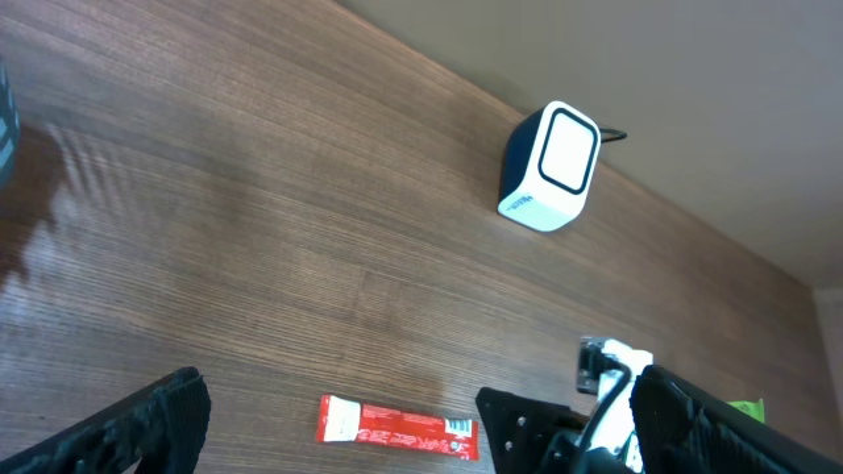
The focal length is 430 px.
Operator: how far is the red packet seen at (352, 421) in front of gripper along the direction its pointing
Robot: 17.6 centimeters
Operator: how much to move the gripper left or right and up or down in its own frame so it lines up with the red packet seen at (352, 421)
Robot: left: 5.7 centimeters, down: 21.6 centimeters
